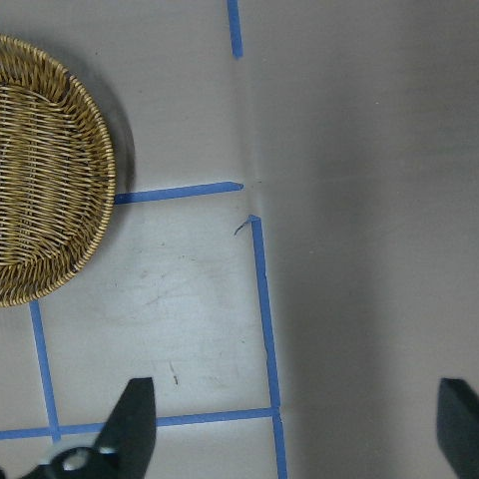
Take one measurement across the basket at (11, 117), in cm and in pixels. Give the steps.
Actual size ≈ 23.6 cm
Edges: (20, 41), (20, 303)
Size in the image = 303 - 41 = 262 px
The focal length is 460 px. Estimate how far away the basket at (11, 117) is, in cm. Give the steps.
Depth = focal length · actual size / size in the image = 460 · 23.6 / 262 = 41.4 cm
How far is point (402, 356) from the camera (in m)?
0.47
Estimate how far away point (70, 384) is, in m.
0.48
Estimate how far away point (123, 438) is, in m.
0.12
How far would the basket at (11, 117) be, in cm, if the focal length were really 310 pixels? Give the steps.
Depth = focal length · actual size / size in the image = 310 · 23.6 / 262 = 27.9 cm
